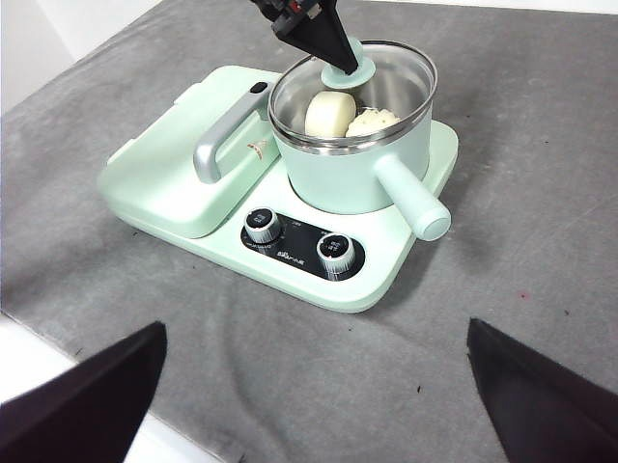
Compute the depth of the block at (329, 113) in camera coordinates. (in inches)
17.0 in
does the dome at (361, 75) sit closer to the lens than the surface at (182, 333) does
Yes
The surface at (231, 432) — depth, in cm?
37.7 cm
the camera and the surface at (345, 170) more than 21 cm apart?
Yes
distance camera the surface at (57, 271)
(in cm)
53.4 cm
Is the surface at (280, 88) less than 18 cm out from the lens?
No
